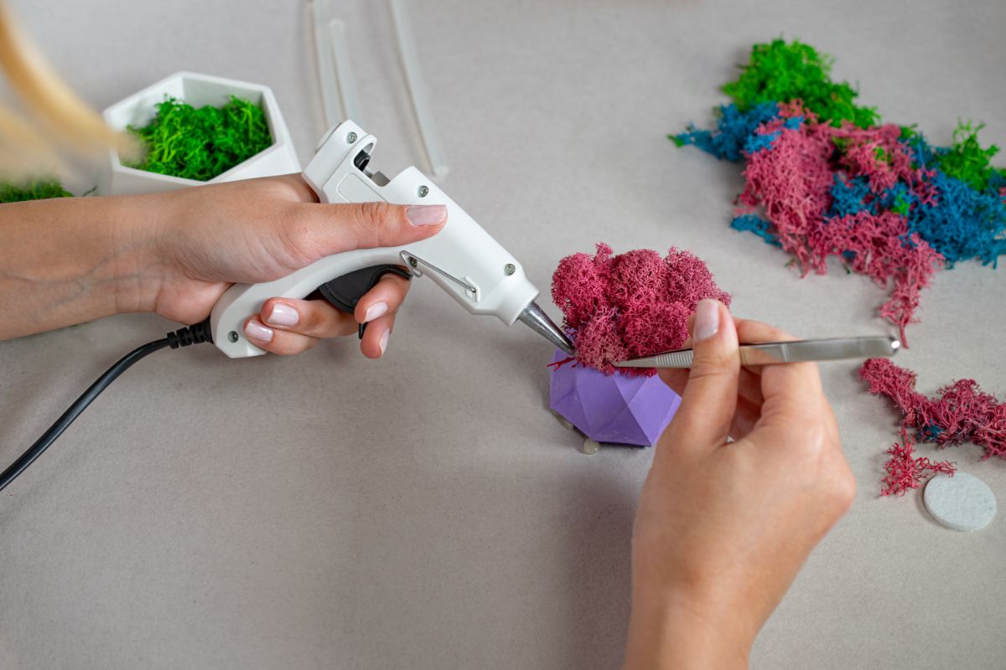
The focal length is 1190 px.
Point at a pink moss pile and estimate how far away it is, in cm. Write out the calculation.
Location: (814, 209)
Edge pixels: (765, 122), (922, 287)
Apparent size = sqrt((922 - 765)^2 + (287 - 122)^2) = 228 px
Actual size: about 11.8 cm
Distance from the camera = focal length * actual size / apparent size = 1190 * 11.8 / 228 = 61.6 cm
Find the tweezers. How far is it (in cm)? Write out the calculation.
Location: (780, 353)
Edge pixels: (614, 364), (900, 344)
Apparent size = sqrt((900 - 614)^2 + (364 - 344)^2) = 287 px
Actual size: about 10.1 cm
Distance from the camera = focal length * actual size / apparent size = 1190 * 10.1 / 287 = 41.9 cm
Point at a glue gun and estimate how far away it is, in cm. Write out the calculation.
Location: (361, 268)
Edge pixels: (231, 286), (521, 268)
Apparent size = sqrt((521 - 231)^2 + (286 - 268)^2) = 291 px
Actual size: about 12.3 cm
Distance from the camera = focal length * actual size / apparent size = 1190 * 12.3 / 291 = 50.3 cm
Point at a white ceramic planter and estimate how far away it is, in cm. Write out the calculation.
Location: (196, 99)
Edge pixels: (110, 152), (285, 122)
Apparent size = sqrt((285 - 110)^2 + (152 - 122)^2) = 178 px
Actual size: about 9.2 cm
Distance from the camera = focal length * actual size / apparent size = 1190 * 9.2 / 178 = 61.5 cm
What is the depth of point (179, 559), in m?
0.51
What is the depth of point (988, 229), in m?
0.60
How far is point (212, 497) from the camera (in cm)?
52.8
